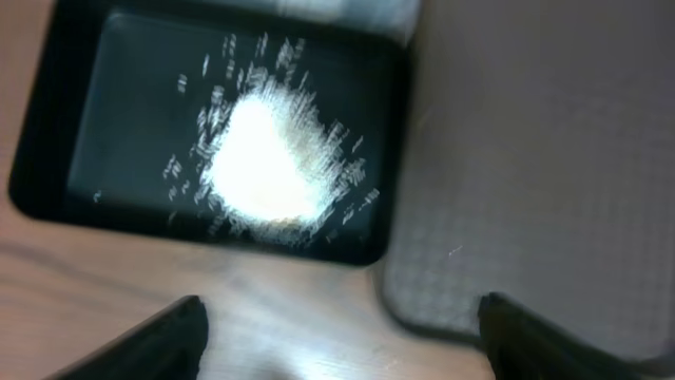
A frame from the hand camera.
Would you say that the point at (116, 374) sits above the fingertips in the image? No.
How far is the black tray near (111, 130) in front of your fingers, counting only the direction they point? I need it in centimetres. That'd be 20.0 cm.
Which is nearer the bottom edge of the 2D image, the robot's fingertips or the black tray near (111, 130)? The robot's fingertips are nearer the bottom of the 2D image than the black tray near (111, 130).
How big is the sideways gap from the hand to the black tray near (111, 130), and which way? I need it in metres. 0.188 m left.
